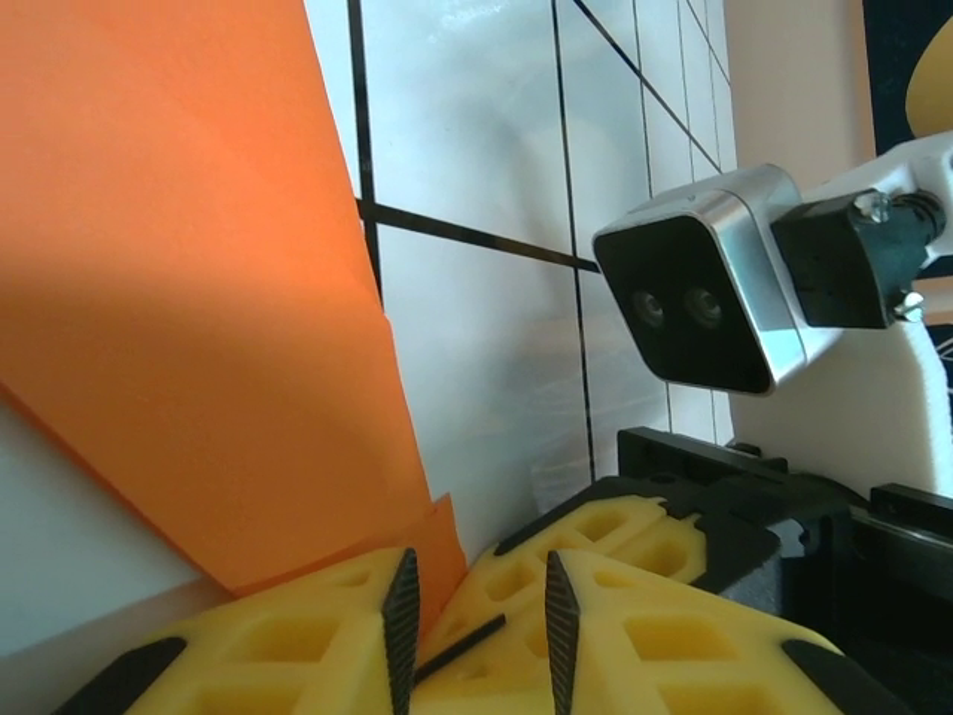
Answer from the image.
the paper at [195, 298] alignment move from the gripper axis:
41mm left and 43mm up
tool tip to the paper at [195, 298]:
60mm
